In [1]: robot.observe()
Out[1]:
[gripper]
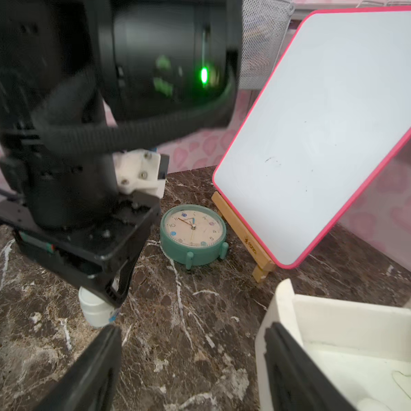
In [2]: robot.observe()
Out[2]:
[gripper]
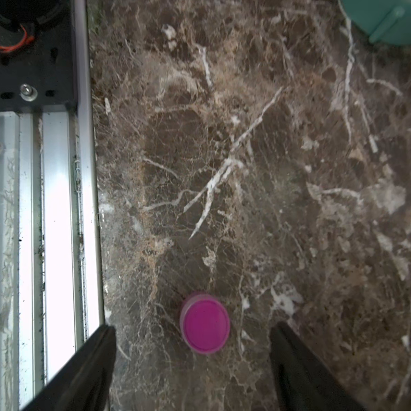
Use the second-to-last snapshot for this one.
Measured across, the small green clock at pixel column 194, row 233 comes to 13 cm.
